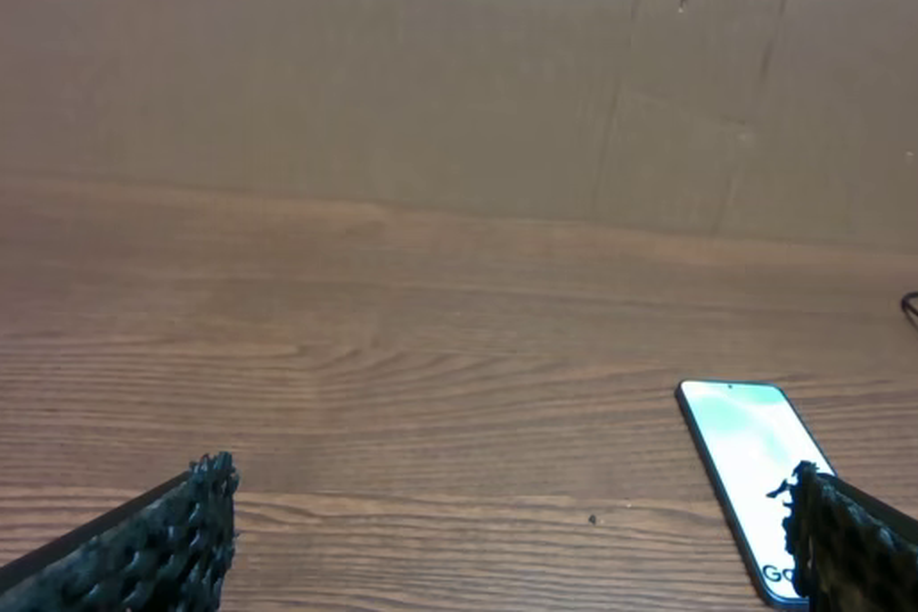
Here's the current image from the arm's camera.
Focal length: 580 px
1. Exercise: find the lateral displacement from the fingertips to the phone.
14.3 cm to the right
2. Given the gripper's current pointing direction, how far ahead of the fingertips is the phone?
about 22.1 cm
